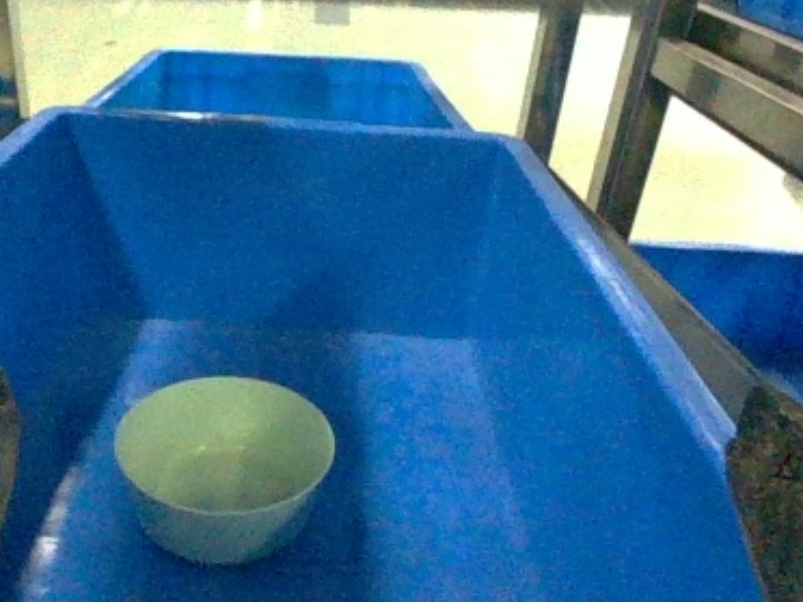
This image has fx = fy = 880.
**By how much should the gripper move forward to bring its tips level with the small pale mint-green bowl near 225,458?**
302 mm.

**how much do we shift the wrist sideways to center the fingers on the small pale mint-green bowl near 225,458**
53 mm left.

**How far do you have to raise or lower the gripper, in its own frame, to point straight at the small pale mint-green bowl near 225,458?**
321 mm down.

